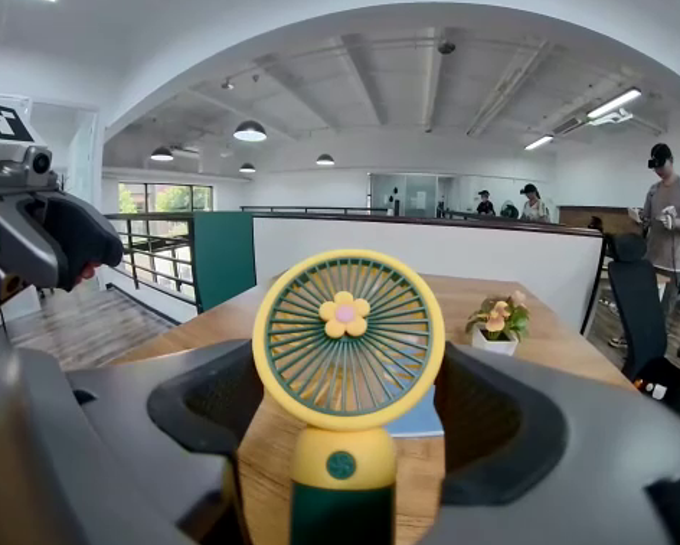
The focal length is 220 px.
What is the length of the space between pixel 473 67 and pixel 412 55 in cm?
107.2

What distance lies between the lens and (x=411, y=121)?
4.83 metres

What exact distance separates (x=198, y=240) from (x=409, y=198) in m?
5.41

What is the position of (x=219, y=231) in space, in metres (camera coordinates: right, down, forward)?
(-0.790, -0.249, 1.323)

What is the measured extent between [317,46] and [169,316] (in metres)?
3.61

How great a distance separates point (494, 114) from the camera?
132.83 inches

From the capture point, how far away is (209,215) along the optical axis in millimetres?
1347

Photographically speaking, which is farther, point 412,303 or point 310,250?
point 310,250

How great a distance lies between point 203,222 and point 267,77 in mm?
3425

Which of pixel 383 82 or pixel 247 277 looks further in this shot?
pixel 383 82

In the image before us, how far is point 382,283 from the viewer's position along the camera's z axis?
9.2 centimetres

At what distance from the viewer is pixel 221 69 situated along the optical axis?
3.968 feet

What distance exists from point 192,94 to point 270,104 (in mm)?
1690

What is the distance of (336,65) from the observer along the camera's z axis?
2.76m

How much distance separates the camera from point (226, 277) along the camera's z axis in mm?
1395

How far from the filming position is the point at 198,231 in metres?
1.44

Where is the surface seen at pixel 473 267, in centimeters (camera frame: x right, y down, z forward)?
(58.2, -0.8, 86.4)

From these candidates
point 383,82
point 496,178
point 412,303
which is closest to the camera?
point 412,303

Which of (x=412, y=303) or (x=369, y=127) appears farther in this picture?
(x=369, y=127)

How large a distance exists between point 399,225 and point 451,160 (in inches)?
220.58

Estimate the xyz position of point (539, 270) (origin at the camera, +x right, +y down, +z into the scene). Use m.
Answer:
(0.886, 0.022, 0.764)

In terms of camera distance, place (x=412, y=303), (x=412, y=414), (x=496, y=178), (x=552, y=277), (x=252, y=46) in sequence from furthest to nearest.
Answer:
(x=496, y=178) > (x=252, y=46) > (x=552, y=277) > (x=412, y=414) > (x=412, y=303)

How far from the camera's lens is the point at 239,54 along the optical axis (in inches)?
41.18
